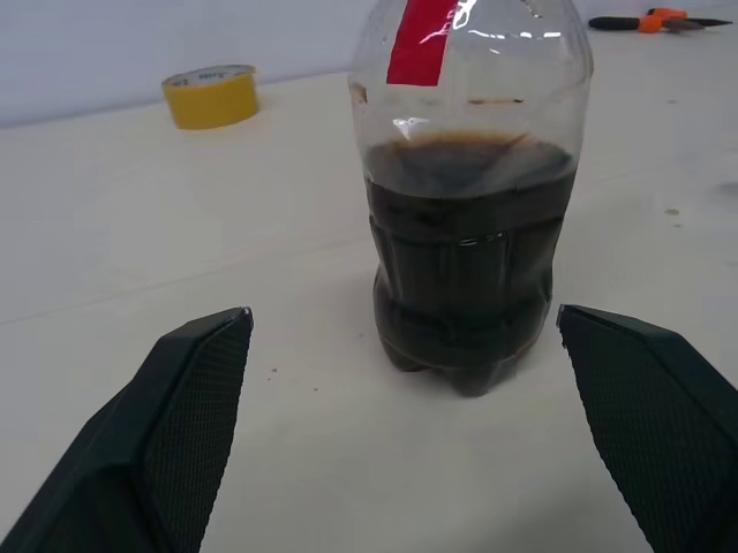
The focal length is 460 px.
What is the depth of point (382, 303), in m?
0.15
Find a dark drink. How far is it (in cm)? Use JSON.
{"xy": [467, 207], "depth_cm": 11.6}
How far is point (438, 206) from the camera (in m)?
0.12
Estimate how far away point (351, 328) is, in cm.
17.7
